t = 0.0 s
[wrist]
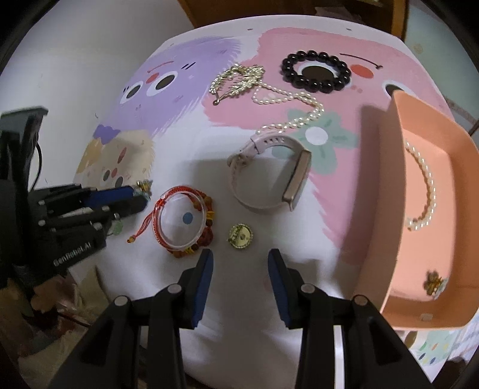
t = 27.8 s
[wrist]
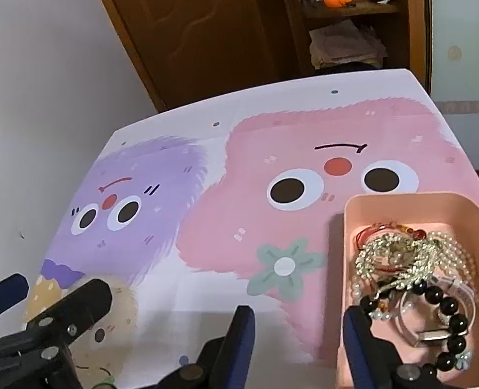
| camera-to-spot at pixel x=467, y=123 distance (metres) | 0.858 |
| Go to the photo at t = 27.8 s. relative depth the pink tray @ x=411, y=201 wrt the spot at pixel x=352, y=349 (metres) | 0.157 |
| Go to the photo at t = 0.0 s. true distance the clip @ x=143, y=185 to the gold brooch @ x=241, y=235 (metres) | 0.122 |
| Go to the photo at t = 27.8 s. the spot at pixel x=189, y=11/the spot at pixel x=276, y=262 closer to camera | spot at pixel x=276, y=262 |
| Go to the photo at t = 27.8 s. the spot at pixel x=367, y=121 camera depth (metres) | 0.402 |
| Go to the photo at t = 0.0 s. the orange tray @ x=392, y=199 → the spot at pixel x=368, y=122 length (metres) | 0.095 |
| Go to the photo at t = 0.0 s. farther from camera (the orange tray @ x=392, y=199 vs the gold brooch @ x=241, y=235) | gold brooch |
